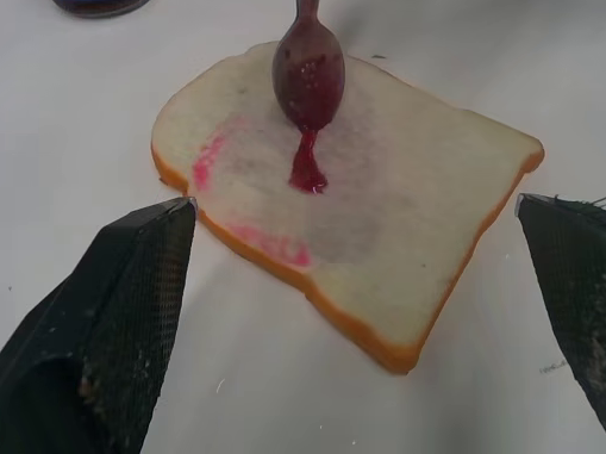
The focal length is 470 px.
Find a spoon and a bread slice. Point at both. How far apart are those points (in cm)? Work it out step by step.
Spoon: at (306, 26), depth ≈ 15.2 cm
Bread slice: at (416, 227), depth ≈ 15.7 cm
Gap in the image plane ≈ 7.5 cm
Depth gap = 15.7 - 15.2 = 0.5 cm
Total distance = √(gap in the image plane² + depth gap²) = √(7.5² + 0.5²) = 7.5 cm
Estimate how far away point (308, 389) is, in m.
0.136
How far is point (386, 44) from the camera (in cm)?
23.4
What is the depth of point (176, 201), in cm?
9.8
